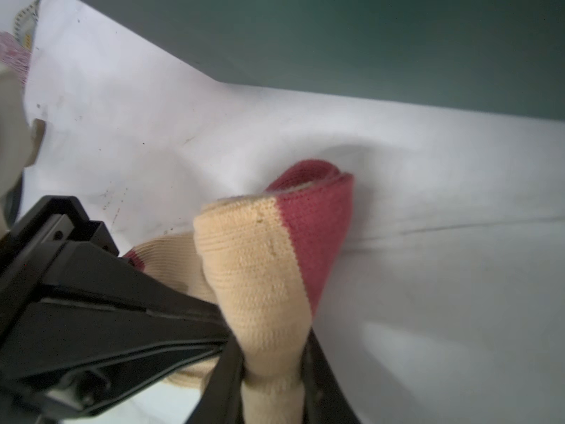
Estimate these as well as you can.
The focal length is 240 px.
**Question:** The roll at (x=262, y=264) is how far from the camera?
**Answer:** Somewhere near 74 millimetres.

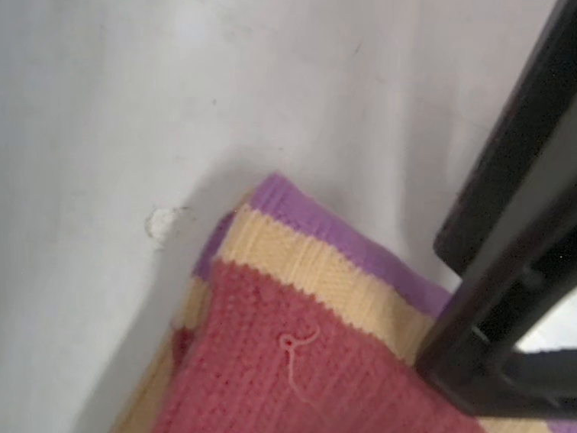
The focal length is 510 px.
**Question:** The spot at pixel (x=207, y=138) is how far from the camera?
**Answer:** Somewhere near 122 millimetres.

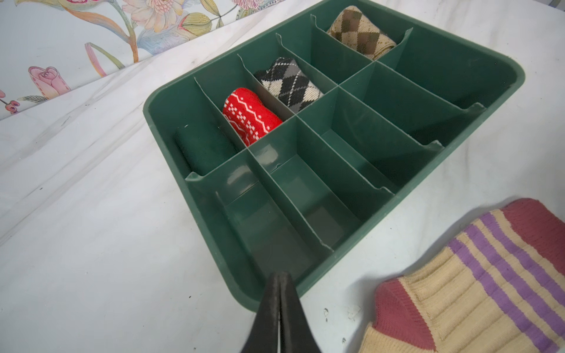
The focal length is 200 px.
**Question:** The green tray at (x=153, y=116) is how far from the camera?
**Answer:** Somewhere near 207 millimetres.

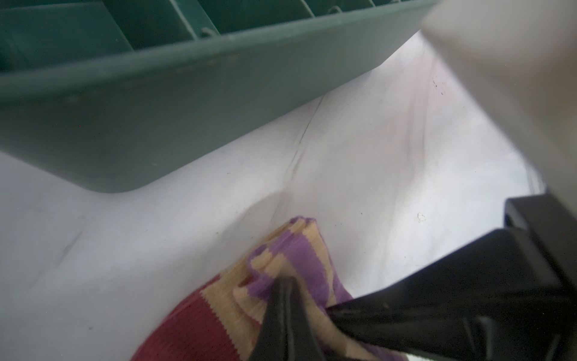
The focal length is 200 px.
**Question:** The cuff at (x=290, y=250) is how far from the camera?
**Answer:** Somewhere near 95 millimetres.

